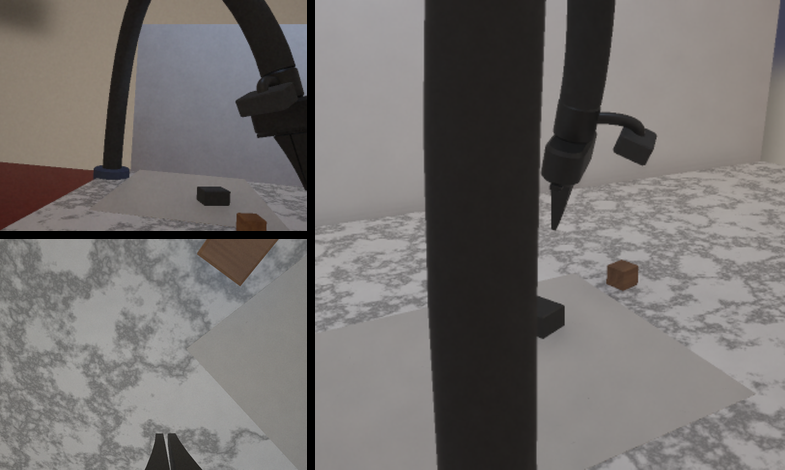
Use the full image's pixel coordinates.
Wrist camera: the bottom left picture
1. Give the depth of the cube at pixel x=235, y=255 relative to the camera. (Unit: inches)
4.8 inches
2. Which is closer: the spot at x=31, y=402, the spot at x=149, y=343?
the spot at x=149, y=343
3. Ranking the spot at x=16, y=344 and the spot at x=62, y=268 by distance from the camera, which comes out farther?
the spot at x=16, y=344
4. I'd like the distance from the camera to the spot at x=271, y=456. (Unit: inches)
7.8 inches
